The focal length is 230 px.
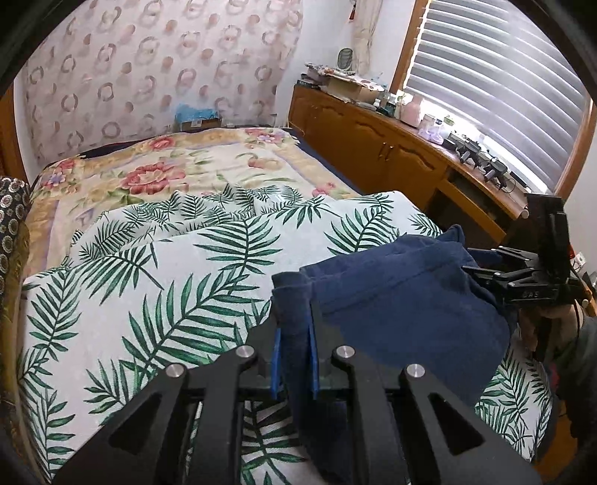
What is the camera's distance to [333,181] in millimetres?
918

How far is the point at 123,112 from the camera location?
1.089 m

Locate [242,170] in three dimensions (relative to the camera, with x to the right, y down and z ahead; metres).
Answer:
(-0.212, -0.304, 0.848)

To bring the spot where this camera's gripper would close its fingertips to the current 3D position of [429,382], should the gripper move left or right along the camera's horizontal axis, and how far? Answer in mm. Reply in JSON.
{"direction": "right", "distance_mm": 44}

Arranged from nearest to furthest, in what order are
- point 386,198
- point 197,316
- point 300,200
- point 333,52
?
point 197,316 → point 386,198 → point 300,200 → point 333,52

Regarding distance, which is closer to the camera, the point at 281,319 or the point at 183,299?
the point at 281,319

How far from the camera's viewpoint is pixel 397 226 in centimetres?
28.8

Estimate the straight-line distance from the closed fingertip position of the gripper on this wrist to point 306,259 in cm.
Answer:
8.8

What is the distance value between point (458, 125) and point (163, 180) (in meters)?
1.752

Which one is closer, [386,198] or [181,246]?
[181,246]

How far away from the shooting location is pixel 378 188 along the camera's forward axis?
1.375m

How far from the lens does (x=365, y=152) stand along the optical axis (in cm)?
136.7

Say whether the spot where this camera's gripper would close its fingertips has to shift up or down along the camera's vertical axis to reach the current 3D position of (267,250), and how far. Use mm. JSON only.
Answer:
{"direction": "up", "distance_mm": 32}

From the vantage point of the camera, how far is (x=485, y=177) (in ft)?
2.810

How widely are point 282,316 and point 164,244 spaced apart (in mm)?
150

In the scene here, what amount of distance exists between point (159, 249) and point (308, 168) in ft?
2.843

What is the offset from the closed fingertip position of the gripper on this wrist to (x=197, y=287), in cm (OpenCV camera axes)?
(-7.9, -0.3, 3.9)

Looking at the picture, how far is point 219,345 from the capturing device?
0.469ft

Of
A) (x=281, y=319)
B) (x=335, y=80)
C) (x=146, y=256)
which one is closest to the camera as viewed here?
(x=281, y=319)

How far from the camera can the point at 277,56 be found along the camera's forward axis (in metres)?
1.393

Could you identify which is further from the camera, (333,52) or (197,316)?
(333,52)

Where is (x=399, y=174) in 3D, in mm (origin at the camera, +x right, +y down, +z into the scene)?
(605, -430, 1201)

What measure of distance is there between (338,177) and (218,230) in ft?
2.853

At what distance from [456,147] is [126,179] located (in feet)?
5.654

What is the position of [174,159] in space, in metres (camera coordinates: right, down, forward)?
(-0.519, -0.373, 0.823)

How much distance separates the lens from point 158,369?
11.8 cm

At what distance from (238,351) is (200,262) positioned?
0.420ft
